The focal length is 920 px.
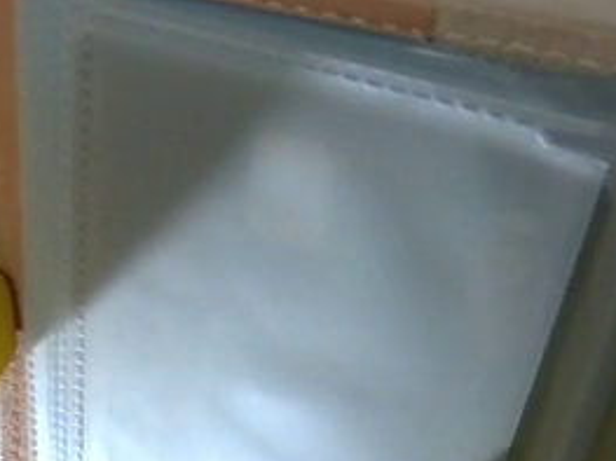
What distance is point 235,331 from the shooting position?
0.340 feet

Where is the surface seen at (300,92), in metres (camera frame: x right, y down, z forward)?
(-0.001, -0.013, 0.088)

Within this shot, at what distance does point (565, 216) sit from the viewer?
0.268 feet

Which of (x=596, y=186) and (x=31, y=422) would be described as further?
(x=31, y=422)

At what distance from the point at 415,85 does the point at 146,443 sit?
6.2 cm

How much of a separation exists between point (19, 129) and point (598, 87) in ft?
0.227

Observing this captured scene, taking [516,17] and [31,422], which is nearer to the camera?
[516,17]

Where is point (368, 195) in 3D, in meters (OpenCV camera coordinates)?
(0.005, -0.003, 0.089)

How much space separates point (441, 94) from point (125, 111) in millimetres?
36

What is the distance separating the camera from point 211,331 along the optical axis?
105 millimetres

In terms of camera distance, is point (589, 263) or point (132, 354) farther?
point (132, 354)

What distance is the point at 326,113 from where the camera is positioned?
0.289ft

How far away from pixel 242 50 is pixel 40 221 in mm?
41

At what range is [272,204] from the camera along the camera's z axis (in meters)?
0.095

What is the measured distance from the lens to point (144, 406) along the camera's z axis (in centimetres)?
11.6

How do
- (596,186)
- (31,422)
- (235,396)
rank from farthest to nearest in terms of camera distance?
1. (31,422)
2. (235,396)
3. (596,186)

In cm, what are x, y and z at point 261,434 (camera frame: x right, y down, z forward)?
(-0.6, 2.4, 10.8)

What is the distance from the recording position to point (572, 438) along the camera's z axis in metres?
0.092

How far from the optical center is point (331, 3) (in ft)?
0.311

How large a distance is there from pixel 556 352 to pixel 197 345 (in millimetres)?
40

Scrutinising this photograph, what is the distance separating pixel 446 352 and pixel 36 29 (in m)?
0.059

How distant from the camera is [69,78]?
10.4 centimetres

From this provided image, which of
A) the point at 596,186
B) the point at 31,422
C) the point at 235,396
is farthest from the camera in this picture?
the point at 31,422
